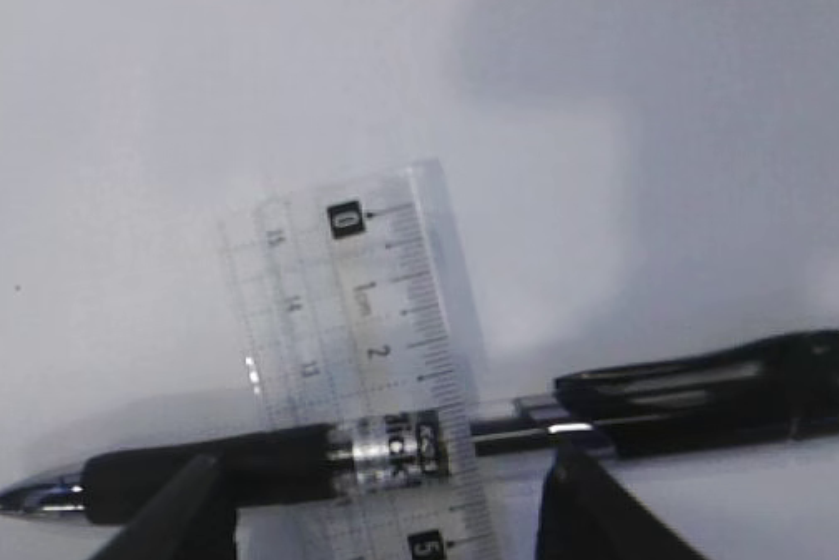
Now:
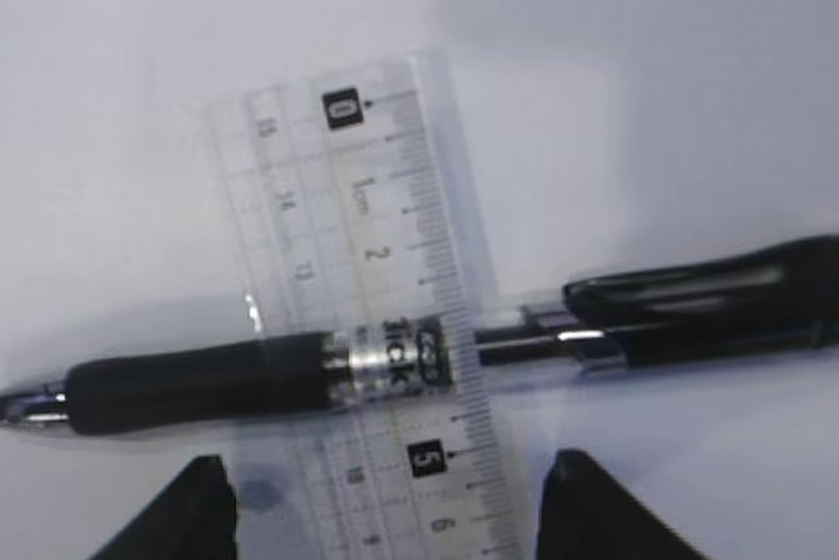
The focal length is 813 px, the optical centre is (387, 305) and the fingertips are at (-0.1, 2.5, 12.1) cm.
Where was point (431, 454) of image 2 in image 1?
[431, 544]
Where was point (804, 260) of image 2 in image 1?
[781, 355]
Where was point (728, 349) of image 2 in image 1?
[712, 440]
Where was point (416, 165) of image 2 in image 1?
[414, 270]
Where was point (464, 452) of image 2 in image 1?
[462, 542]
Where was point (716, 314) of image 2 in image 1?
[699, 407]
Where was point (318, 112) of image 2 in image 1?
[323, 222]
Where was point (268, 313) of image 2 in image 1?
[275, 407]
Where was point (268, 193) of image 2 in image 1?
[276, 296]
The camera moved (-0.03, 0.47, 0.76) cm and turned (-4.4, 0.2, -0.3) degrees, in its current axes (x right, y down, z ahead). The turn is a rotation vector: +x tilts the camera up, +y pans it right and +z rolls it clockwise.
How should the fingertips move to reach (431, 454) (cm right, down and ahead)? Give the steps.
Same point in image 1: (431, 544)
Lens distortion: small, but there's too little parallax to triangulate reliably
Depth ≈ 11.6 cm
Right of the camera = (x - centre x) * depth / focal length = (431 - 387) * 11.6 / 813 = 0.6 cm
Down from the camera = (y - centre y) * depth / focal length = (454 - 305) * 11.6 / 813 = 2.1 cm
From the fingertips = (right, down, depth) - fingertips = (0.6, 2.1, 11.6) - (-0.1, 2.5, 12.1) = (0.7, -0.4, -0.5) cm
Would the fingertips close on that exact spot? yes
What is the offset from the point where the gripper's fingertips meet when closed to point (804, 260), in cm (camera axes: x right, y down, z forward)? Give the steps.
Same point in image 1: (781, 355)
Lens distortion: small
With the camera's turn undone = (781, 355) rotated by (4.4, -0.2, 0.3) degrees = (777, 295)
Shift in y = 295 - 260 = 35 px
Pixels from centre = 295 - 305 = -10 px
Depth = (focal length * move down - pixels from centre * move ahead) / shift = (813 * 0.47 - (-10) * 0.76) / 35 = (382.11 - (-7.6)) / 35 = 389.71 / 35 = 11.1 cm
Right of the camera = (x - centre x) * depth / focal length = (804 - 387) * 11.1 / 813 = 5.7 cm
Down from the camera = (y - centre y) * depth / focal length = (260 - 305) * 11.1 / 813 = -0.6 cm
From the fingertips = (right, down, depth) - fingertips = (5.7, -0.6, 11.1) - (-0.1, 2.5, 12.1) = (5.8, -3.1, -1.0) cm
Would the fingertips close on that exact spot? no
